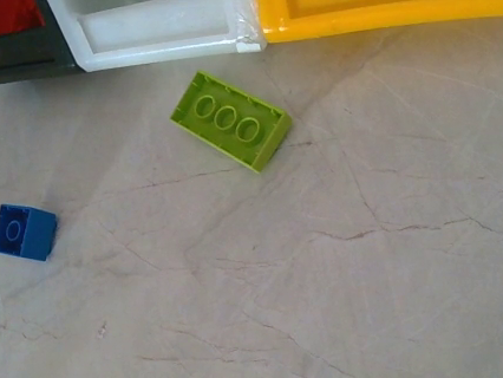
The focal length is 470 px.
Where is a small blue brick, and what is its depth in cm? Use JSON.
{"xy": [24, 233], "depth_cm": 28.8}
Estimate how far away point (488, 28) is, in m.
0.197
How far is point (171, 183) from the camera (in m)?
0.265
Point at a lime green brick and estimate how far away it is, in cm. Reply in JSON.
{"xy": [239, 124], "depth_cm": 23.3}
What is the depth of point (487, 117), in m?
0.192
